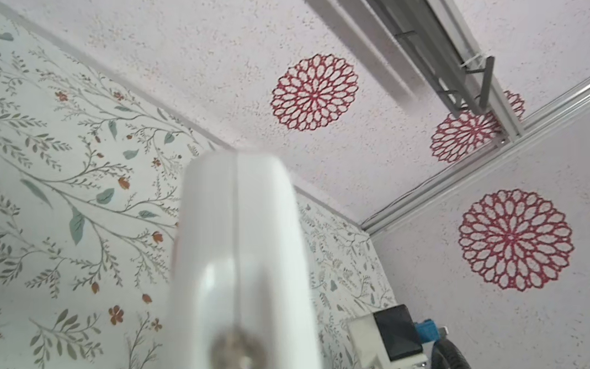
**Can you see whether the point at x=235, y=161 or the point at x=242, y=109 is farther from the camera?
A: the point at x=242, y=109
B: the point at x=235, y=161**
A: the point at x=242, y=109

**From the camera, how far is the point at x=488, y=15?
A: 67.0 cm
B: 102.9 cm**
A: 67.0 cm

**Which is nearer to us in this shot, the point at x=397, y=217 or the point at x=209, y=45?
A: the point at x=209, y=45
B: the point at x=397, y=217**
A: the point at x=209, y=45

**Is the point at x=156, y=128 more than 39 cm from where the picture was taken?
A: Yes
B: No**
A: Yes

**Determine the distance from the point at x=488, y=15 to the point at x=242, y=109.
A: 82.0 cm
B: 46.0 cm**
B: 46.0 cm

